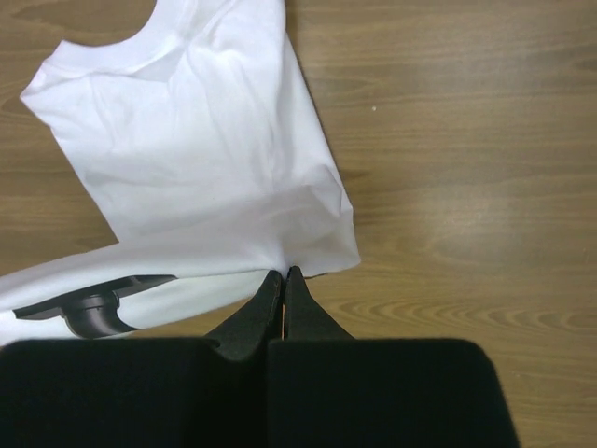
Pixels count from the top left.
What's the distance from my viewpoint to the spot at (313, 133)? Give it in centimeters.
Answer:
30.3 cm.
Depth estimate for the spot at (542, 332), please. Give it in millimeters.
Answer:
332 mm.
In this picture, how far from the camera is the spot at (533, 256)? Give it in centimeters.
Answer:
30.9 cm.
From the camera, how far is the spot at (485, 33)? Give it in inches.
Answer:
10.2 in.
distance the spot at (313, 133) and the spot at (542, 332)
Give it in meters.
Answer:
0.275 m.
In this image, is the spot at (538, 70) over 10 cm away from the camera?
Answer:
Yes.
